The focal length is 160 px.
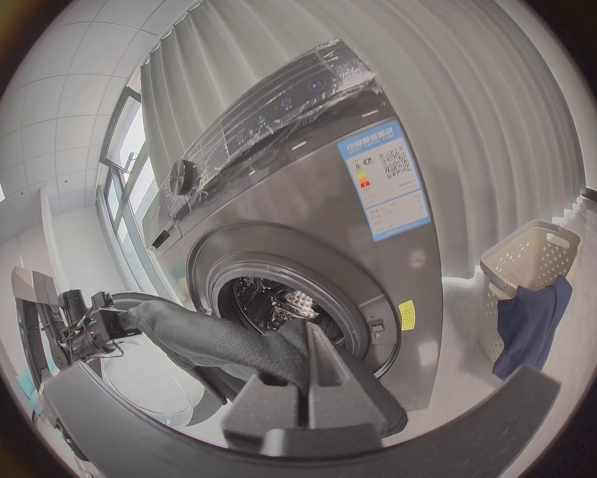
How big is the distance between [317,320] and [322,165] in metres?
0.547

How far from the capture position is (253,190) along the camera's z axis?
0.193 metres

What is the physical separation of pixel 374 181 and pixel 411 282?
0.127m

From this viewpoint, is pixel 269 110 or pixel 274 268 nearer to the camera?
pixel 269 110

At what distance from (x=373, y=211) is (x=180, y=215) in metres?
0.305

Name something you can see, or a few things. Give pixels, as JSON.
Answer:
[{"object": "blue cloth", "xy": [527, 323]}]

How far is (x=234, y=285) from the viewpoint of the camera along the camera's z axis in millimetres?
380

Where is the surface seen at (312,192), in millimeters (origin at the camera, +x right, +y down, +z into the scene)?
(14, -51, 172)

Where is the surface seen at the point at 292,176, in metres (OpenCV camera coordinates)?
(-0.008, -0.069, 0.173)

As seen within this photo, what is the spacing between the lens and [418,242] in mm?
152

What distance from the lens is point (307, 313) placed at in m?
0.629

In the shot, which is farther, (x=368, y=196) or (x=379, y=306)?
(x=379, y=306)

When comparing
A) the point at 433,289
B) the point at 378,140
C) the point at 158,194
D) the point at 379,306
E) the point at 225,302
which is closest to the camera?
the point at 378,140

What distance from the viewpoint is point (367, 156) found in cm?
14.2

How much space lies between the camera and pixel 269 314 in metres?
0.623

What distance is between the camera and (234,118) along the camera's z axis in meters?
0.168

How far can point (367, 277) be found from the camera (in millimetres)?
188

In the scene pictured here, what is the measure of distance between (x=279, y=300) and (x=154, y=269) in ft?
8.116
